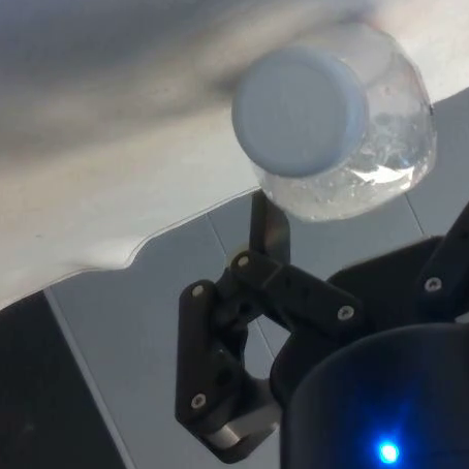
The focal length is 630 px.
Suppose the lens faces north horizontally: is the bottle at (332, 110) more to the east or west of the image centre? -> East
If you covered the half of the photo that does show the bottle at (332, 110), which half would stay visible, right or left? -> Left
